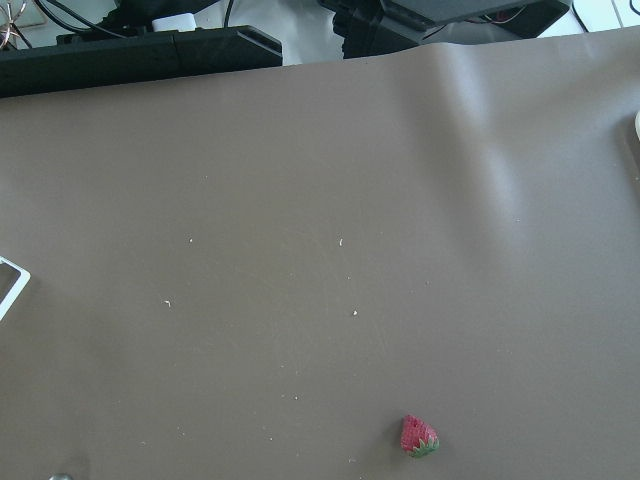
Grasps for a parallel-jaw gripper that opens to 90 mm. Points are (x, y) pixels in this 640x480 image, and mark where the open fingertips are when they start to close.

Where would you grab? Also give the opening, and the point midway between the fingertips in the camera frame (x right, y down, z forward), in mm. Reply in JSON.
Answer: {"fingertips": [[400, 463], [427, 411]], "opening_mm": 52, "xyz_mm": [86, 178, 426]}

